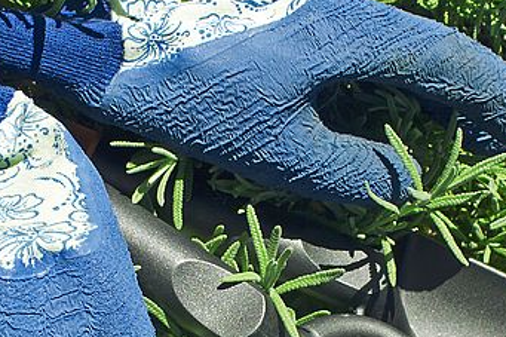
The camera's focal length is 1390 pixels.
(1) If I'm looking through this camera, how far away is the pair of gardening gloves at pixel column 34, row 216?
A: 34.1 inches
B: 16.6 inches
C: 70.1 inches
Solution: B
